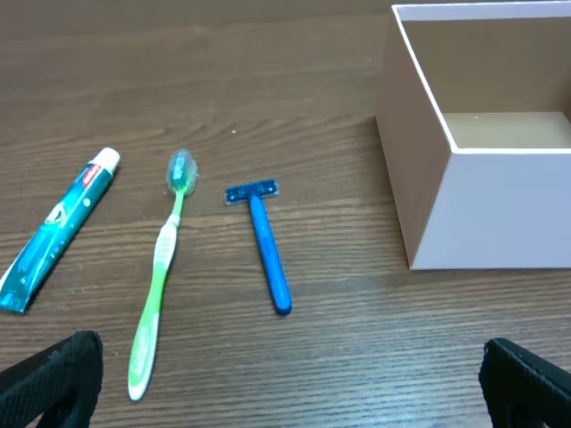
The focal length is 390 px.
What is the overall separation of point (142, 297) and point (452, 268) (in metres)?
0.21

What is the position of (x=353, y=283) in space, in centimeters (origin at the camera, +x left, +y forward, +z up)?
(-4.5, 25.3, -4.6)

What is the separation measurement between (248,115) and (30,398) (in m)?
0.34

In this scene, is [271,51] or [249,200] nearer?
[249,200]

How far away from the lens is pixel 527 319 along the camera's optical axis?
229 millimetres

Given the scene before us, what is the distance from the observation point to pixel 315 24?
1.754 feet

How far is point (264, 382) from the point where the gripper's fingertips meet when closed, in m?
0.13

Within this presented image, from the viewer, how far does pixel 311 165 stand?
334 mm

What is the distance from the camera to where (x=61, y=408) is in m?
0.08

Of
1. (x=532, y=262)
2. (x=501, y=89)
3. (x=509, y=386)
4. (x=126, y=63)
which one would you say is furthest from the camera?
(x=126, y=63)

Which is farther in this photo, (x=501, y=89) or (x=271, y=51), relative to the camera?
(x=271, y=51)

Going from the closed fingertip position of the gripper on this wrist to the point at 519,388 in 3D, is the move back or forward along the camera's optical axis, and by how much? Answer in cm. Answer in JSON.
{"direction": "back", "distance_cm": 1.7}

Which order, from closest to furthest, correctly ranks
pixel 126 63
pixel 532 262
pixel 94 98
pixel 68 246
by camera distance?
1. pixel 532 262
2. pixel 68 246
3. pixel 94 98
4. pixel 126 63

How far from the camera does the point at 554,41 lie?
12.92 inches

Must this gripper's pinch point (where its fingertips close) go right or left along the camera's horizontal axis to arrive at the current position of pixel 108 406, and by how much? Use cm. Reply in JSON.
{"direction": "left", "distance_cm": 9.7}

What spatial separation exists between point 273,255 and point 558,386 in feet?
0.65

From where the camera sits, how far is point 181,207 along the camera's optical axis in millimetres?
302

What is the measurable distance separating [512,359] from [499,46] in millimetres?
340

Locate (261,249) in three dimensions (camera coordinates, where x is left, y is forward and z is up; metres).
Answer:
(0.016, 0.265, -0.024)

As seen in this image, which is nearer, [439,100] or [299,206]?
[299,206]

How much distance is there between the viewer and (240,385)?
0.699 ft

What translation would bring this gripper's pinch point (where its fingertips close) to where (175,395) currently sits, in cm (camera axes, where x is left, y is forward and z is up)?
(6.2, 11.6, -6.5)

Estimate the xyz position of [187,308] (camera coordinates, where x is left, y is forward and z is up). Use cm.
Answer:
(6.2, 24.7, -6.0)

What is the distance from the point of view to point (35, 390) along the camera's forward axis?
0.07 meters

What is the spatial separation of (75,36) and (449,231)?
0.56 meters

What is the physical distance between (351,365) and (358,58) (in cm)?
37.1

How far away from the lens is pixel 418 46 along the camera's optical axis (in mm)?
334
